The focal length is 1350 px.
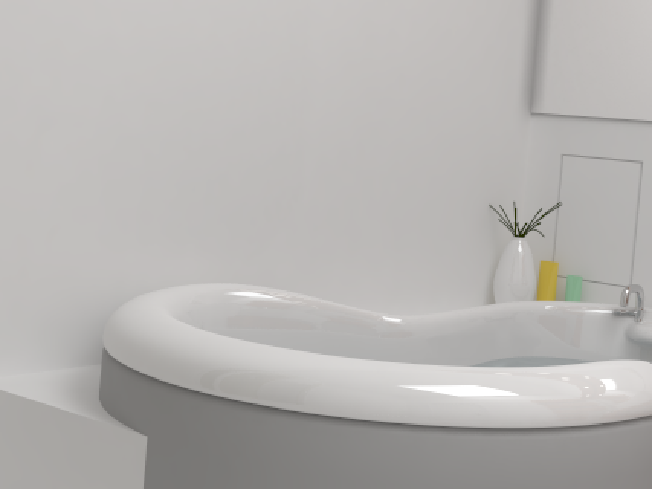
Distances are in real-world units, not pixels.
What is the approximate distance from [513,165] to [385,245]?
1.96 feet

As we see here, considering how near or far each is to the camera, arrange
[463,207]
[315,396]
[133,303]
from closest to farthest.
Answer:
[315,396] < [133,303] < [463,207]

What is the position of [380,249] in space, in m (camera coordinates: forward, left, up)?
(3.30, -0.13, -0.01)

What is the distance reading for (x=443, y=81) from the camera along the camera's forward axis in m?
3.42

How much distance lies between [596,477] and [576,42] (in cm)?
187

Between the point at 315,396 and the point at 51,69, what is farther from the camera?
the point at 51,69

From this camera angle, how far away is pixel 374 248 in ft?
10.8

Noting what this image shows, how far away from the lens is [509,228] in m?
3.65

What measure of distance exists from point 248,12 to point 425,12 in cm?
64

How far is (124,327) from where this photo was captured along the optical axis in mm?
2237

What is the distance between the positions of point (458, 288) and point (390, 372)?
1.64 meters

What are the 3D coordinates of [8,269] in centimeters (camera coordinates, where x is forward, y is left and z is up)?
(243, 57, -5)

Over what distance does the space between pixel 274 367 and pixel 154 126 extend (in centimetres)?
83

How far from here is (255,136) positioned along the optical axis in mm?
2899

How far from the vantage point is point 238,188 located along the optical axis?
9.44 feet

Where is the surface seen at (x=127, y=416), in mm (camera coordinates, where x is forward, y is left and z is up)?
(2169, 318, -275)

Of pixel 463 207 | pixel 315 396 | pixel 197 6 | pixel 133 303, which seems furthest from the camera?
pixel 463 207

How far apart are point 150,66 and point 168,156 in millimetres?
188

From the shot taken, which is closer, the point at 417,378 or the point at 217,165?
the point at 417,378

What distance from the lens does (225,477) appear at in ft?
6.61

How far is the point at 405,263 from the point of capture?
339cm

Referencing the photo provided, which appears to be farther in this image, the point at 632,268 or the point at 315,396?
the point at 632,268

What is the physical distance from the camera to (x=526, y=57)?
3.71 metres
